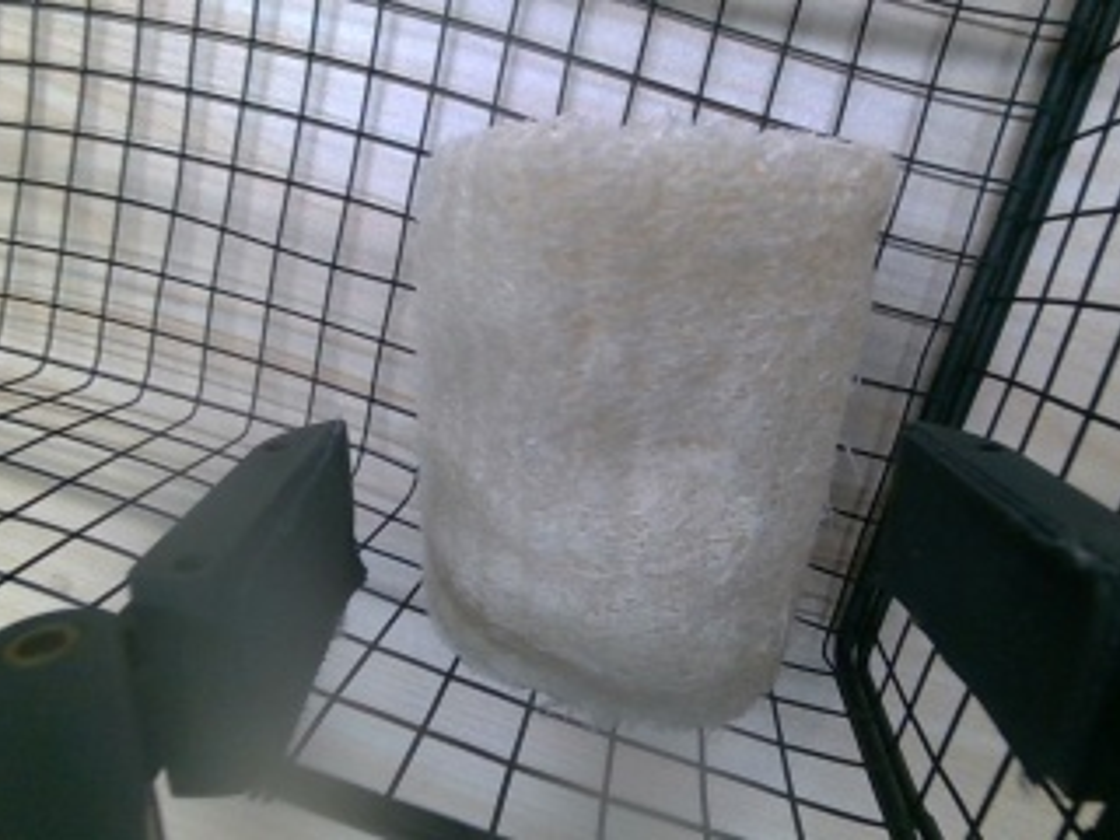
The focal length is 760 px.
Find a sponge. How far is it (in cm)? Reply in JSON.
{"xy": [642, 253], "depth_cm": 8.3}
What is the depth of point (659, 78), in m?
0.139
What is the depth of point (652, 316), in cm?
8.6
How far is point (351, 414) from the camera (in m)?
0.166
